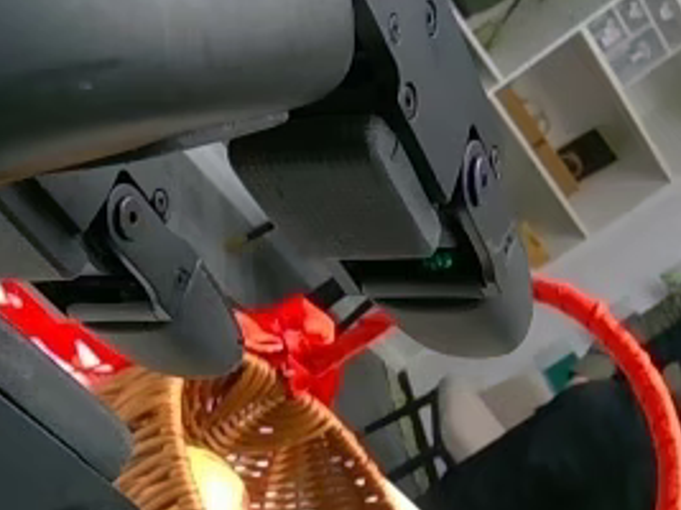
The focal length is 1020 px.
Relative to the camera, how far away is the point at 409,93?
12.1 cm

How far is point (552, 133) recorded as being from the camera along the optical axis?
171.25 inches

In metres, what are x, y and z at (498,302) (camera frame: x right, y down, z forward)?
(0.023, 0.007, 0.150)

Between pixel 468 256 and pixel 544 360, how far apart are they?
3797 mm

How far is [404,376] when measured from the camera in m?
4.234

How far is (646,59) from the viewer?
4075mm

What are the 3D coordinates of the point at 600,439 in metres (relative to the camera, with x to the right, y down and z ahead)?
(0.509, 0.363, 1.955)

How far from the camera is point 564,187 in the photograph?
14.273ft

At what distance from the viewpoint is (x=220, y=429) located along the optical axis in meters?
0.426

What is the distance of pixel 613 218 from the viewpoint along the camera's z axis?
4177mm

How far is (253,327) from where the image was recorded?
0.421m

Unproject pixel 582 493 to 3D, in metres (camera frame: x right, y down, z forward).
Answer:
(0.480, 0.473, 1.969)

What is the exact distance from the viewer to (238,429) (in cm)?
43.3
